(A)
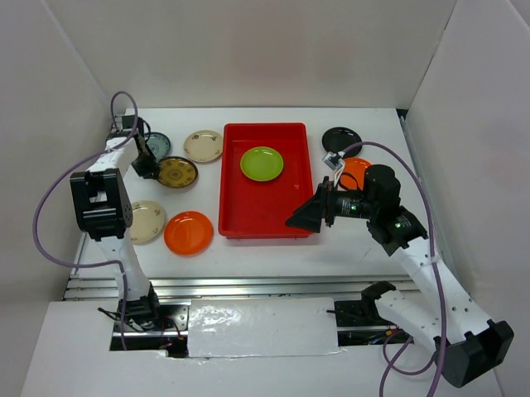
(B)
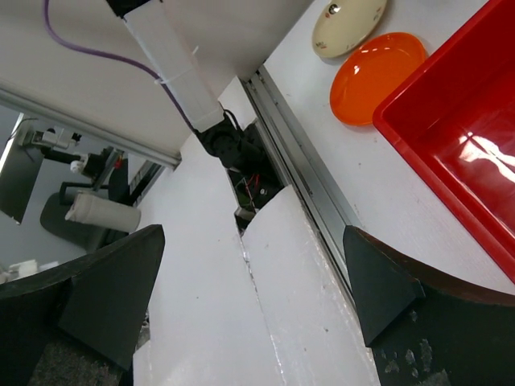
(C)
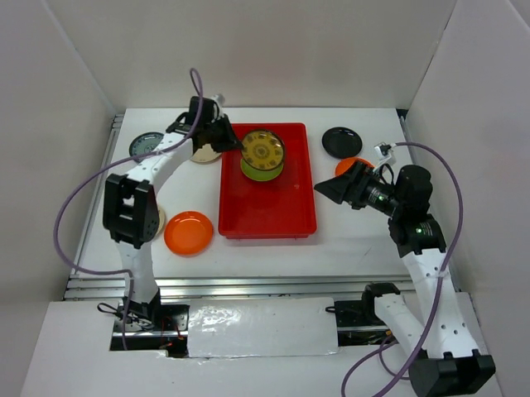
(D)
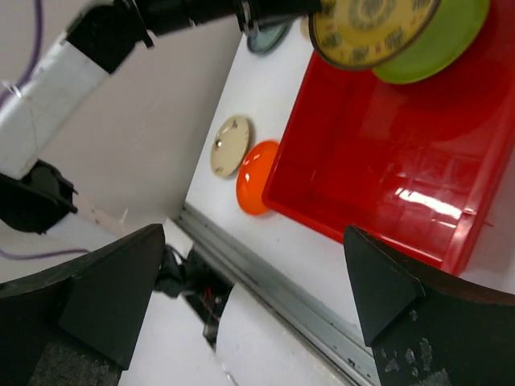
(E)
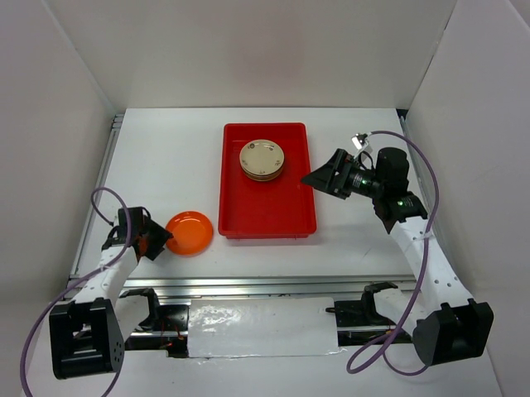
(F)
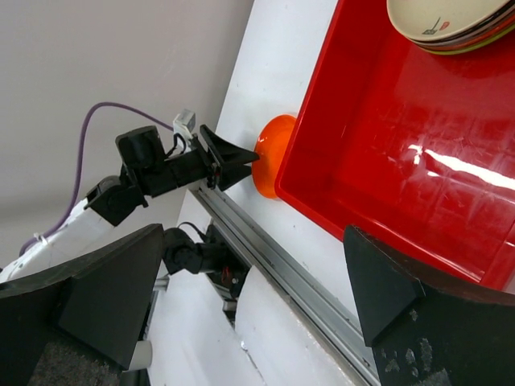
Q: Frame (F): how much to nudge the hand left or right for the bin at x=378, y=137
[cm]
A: About 15.2 centimetres to the right, I think.
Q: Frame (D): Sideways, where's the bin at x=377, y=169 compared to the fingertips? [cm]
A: About 15.9 centimetres to the right, I think.
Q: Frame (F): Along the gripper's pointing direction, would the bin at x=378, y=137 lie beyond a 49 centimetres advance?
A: No.
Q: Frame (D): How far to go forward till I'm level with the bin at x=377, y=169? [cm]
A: That'd be 22.1 centimetres.
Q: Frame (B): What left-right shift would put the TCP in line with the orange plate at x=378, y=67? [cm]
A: It comes to 17.5 centimetres to the right.
